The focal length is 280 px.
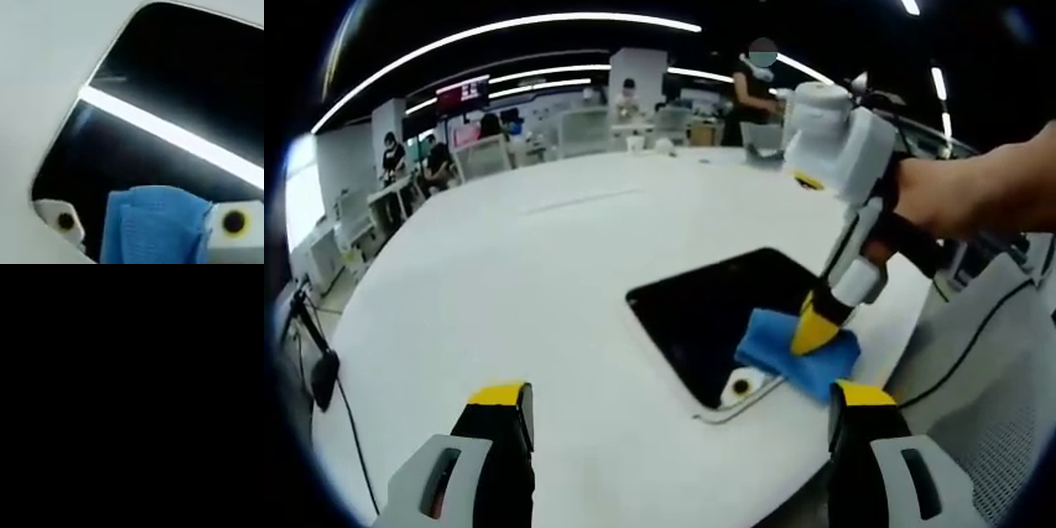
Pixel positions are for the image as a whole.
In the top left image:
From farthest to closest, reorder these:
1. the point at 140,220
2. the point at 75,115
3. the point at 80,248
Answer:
the point at 75,115 > the point at 80,248 > the point at 140,220

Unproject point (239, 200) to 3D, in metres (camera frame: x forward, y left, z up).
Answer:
(0.123, -0.051, -0.032)

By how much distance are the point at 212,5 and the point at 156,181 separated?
0.121 m

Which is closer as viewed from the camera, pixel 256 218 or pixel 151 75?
pixel 256 218

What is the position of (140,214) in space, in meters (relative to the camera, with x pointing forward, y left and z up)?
(0.105, -0.003, -0.031)

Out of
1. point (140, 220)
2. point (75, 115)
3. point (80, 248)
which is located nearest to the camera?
point (140, 220)

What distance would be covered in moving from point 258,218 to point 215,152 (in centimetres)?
3.9

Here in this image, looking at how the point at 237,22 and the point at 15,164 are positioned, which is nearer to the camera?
the point at 237,22

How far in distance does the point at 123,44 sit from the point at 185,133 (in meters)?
0.074

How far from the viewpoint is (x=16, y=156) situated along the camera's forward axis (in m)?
0.186

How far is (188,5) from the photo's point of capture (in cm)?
16.9

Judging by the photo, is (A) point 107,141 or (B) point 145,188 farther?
(A) point 107,141

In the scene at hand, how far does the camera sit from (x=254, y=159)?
12.7 cm

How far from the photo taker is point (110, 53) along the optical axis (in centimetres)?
17.7

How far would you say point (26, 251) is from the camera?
16.1 cm

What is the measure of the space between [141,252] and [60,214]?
71mm

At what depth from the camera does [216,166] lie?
0.133 metres

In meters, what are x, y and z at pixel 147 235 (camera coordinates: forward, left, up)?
(0.102, -0.006, -0.039)

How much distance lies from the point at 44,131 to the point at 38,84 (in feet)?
0.131

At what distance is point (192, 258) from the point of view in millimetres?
101

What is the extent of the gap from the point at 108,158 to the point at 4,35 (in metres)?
0.176

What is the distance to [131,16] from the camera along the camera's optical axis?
0.182 m

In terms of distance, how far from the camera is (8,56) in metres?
0.225
